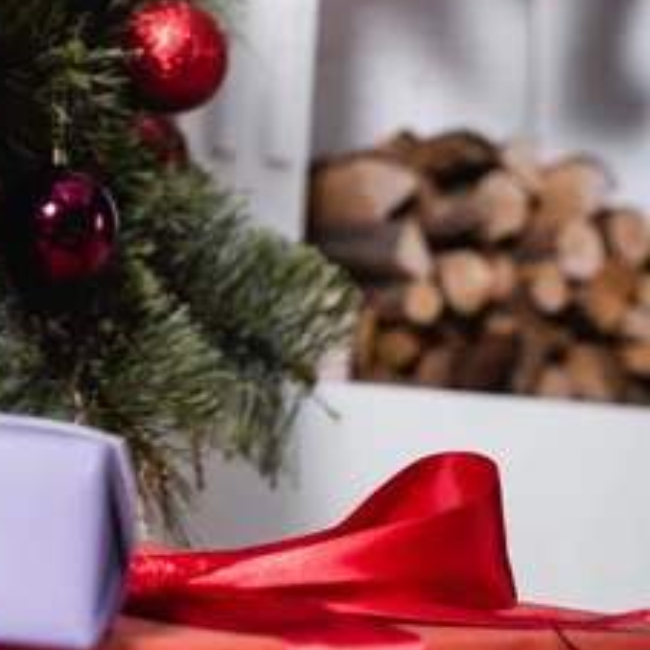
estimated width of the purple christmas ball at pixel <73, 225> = 0.2 feet
